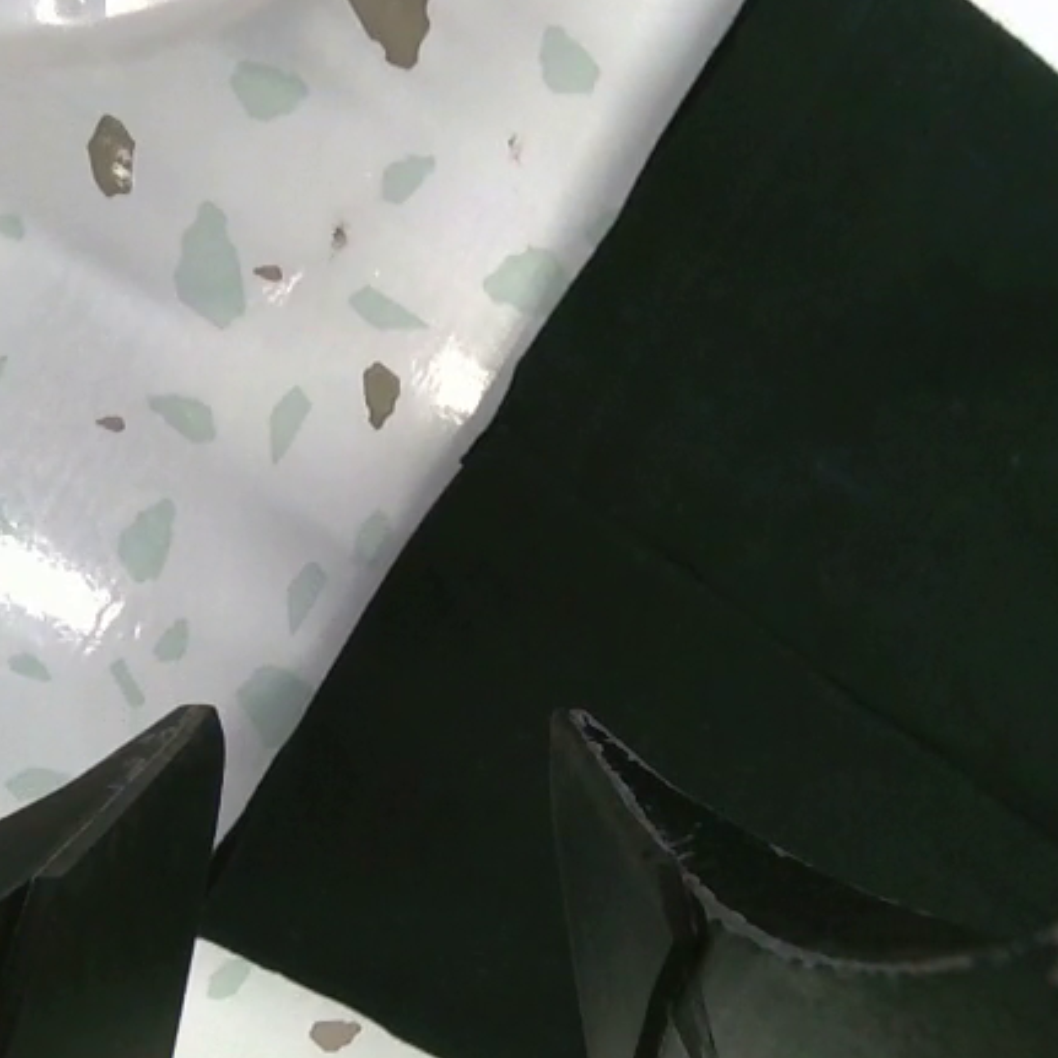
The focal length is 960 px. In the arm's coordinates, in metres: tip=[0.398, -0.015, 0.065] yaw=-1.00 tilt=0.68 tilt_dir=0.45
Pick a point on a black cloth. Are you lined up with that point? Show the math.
Black cloth: at (826, 501)
Spot straight below the gripper: (367, 646)
Gap right in the image ~ 0.096 m
Gap up in the image ~ 0.030 m
Image right, in the arm's axes = (cos(yaw), sin(yaw)) = (cos(-1.00), sin(-1.00)) = (0.540, -0.841)
Image up, in the arm's axes = (-sin(yaw), cos(yaw)) = (0.841, 0.540)
Move = gap right * image right + gap up * image up = 0.096 * (0.540, -0.841) + 0.030 * (0.841, 0.540) = (0.077, -0.065) m
New position = tip + move = (0.398, -0.015) + (0.077, -0.065) = (0.475, -0.080) m
Length of the move = sqrt(0.077**2 + (-0.065)**2) = 0.101 m
Lined up (within 0.02 m)? 0.101 >= 0.02, so no
